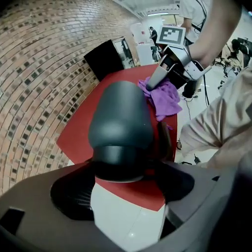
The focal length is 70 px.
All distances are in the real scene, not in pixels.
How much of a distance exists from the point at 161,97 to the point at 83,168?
22.9 cm

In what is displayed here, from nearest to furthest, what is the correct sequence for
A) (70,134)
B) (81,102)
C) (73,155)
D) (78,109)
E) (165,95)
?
(165,95), (73,155), (70,134), (78,109), (81,102)

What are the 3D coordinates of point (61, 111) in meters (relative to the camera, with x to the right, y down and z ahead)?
(-0.593, -0.130, 0.547)

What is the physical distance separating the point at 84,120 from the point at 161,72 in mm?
392

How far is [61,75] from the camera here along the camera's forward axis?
1.514 feet

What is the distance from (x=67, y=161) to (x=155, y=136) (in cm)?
89.7

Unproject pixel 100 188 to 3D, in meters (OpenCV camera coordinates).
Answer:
(-0.325, 0.826, 0.777)

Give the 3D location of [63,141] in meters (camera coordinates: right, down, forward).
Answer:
(-0.353, 0.091, 0.339)

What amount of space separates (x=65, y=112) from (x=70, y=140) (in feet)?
1.459

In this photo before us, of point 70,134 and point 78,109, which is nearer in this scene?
point 70,134

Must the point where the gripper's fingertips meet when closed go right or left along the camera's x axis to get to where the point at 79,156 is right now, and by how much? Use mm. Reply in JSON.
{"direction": "left", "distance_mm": 187}

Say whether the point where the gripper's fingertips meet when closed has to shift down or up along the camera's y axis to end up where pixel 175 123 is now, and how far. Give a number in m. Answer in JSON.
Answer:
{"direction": "up", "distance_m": 0.055}

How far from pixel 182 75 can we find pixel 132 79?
32.6 centimetres

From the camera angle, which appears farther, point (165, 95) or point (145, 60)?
point (145, 60)

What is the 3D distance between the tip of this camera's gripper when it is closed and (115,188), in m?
0.133

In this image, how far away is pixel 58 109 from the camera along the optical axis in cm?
51.4

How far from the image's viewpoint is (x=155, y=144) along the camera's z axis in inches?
7.11

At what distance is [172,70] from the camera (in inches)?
6.15

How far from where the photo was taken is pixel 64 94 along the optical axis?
0.536m

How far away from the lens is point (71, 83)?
1.868 feet

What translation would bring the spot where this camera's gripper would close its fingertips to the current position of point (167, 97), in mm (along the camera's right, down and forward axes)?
(114, -131, 77)

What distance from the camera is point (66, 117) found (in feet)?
1.956

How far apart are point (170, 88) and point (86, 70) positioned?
3.087ft

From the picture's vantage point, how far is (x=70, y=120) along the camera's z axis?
16.84 inches

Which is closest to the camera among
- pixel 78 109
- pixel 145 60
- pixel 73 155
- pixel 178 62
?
pixel 178 62

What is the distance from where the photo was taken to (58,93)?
0.487 m

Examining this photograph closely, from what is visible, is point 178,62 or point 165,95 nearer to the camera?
point 178,62
